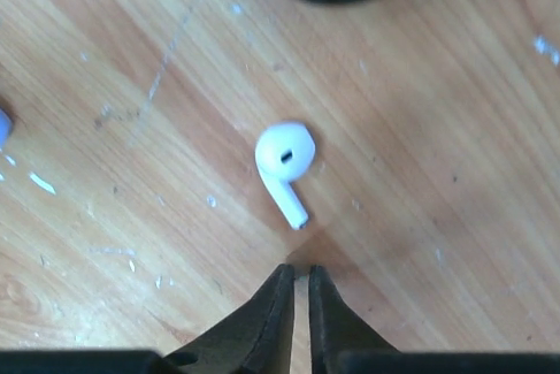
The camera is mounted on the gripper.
The white glossy earbud at [284, 151] lies roughly 4.5cm from the fingertips.
